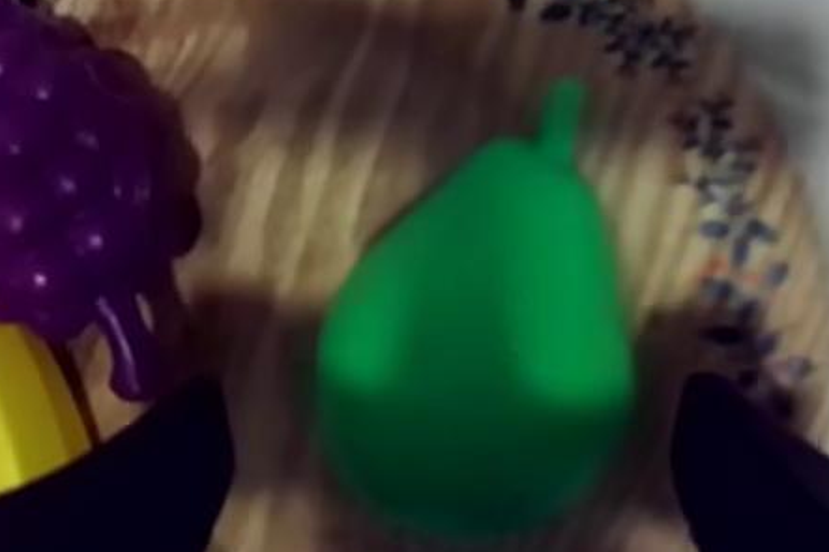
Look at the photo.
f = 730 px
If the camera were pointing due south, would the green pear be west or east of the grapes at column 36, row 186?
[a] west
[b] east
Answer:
a
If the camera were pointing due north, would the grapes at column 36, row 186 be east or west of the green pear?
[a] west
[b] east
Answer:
a
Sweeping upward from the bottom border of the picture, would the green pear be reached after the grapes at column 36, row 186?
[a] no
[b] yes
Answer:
a
